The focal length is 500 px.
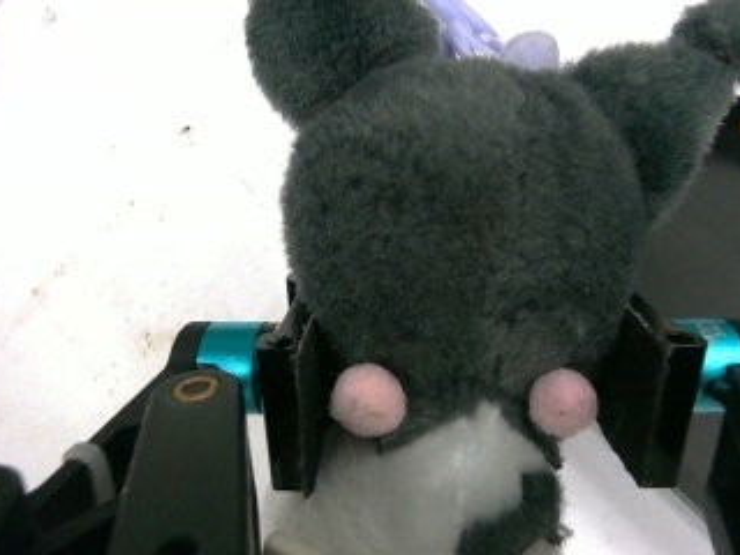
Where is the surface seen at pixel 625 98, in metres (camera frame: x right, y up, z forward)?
(0.036, 0.025, 0.068)

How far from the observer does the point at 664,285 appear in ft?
0.705

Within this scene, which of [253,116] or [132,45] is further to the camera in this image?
[132,45]

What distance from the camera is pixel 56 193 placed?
291 mm

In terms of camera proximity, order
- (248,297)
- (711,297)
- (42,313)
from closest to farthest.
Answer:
1. (711,297)
2. (248,297)
3. (42,313)

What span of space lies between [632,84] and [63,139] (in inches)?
12.46

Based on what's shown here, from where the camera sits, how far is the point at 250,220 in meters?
0.263

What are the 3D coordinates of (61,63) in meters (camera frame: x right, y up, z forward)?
(-0.183, 0.128, 0.309)

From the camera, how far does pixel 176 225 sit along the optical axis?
0.272 metres

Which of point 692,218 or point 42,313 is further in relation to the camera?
point 42,313

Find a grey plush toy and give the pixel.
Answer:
(468, 195)

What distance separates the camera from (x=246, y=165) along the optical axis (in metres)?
0.270

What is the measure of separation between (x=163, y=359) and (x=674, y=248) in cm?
24.9

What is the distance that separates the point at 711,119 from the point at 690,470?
186 millimetres

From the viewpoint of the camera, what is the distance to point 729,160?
218mm

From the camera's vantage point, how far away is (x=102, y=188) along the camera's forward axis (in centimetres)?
28.6

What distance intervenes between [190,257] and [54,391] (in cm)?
9.8

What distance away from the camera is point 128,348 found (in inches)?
10.37
